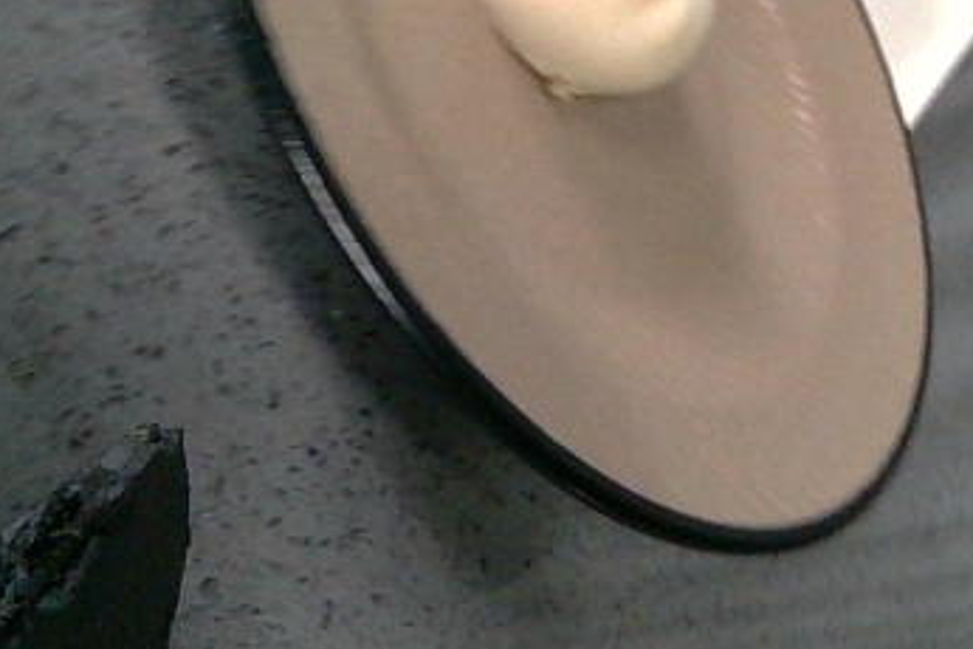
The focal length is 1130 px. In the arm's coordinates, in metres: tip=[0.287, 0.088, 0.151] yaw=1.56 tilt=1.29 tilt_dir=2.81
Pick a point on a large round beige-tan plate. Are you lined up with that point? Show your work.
Large round beige-tan plate: at (678, 275)
Going straight down, the gripper lands at: (82, 643)
Gap right in the image ≈ 0.103 m
Gap up in the image ≈ 0.095 m
Image right, in the arm's axes = (cos(yaw), sin(yaw)) = (cos(1.56), sin(1.56)) = (0.011, 1.000)
Image up, in the arm's axes = (-sin(yaw), cos(yaw)) = (-1.000, 0.011)
Move = gap right × image right + gap up × image up = 0.103 × (0.011, 1.000) + 0.095 × (-1.000, 0.011) = (-0.094, 0.104) m
Target = tip + move = (0.287, 0.088) + (-0.094, 0.104) = (0.193, 0.192) m
Distance to move = √((-0.094)² + 0.104²) = 0.140 m
Lined up (within 0.02 m)? 0.140 ≥ 0.02, so no
